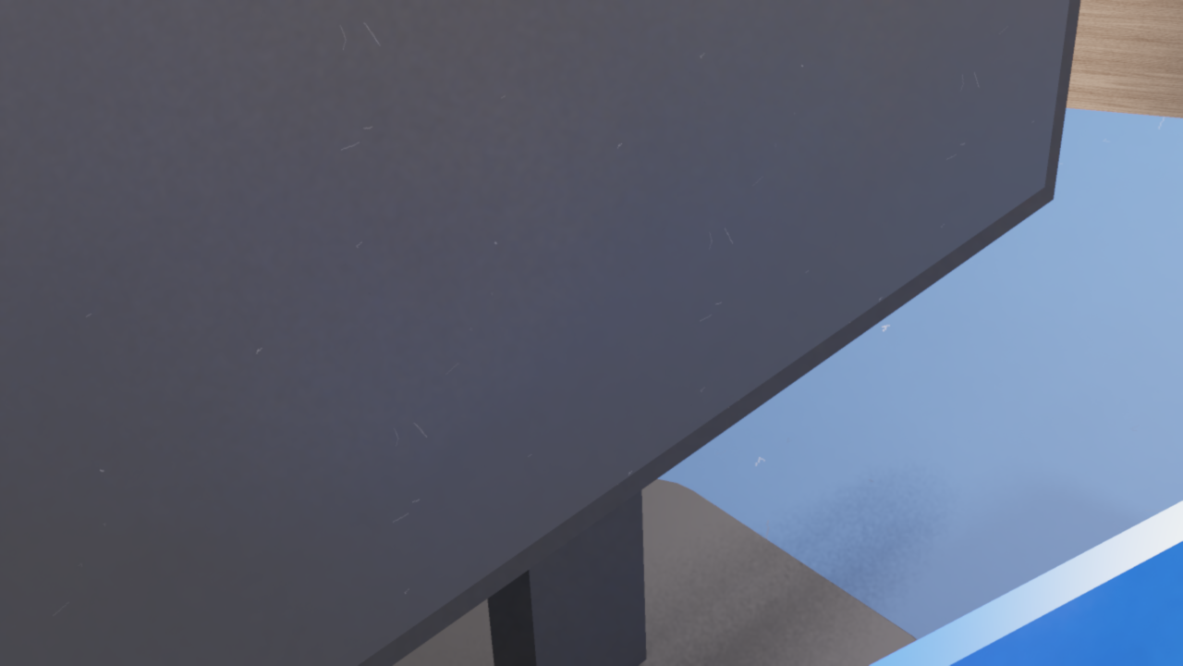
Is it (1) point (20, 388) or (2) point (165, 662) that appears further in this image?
(2) point (165, 662)

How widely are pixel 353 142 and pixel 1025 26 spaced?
0.320 metres

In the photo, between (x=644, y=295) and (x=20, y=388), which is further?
(x=644, y=295)

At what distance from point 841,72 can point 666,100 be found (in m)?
0.088

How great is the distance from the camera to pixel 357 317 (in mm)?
534

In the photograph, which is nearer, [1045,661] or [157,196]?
[157,196]

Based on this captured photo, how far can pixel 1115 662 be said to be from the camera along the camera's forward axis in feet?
2.166

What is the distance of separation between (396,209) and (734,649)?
0.975ft

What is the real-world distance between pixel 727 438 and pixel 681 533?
0.240 ft

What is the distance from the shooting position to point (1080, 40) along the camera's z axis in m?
2.750

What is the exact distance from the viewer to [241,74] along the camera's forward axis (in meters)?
0.467

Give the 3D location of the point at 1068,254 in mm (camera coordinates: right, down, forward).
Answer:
(236, -39, 961)

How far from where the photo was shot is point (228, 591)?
1.793ft

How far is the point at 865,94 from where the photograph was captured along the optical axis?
667 millimetres

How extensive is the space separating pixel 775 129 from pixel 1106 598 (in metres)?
0.187

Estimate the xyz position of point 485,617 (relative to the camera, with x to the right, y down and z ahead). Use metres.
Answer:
(-0.042, 0.113, 0.772)

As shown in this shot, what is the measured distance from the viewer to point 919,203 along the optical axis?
72.6cm

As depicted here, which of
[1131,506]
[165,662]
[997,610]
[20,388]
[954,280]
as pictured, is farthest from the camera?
[954,280]

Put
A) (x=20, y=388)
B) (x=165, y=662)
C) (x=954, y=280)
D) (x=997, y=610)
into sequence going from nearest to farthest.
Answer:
(x=20, y=388), (x=165, y=662), (x=997, y=610), (x=954, y=280)

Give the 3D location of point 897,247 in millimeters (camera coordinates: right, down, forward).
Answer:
(115, -32, 729)

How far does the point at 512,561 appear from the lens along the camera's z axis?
2.101ft

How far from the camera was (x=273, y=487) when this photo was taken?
540 mm

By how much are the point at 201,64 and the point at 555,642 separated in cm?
31.0
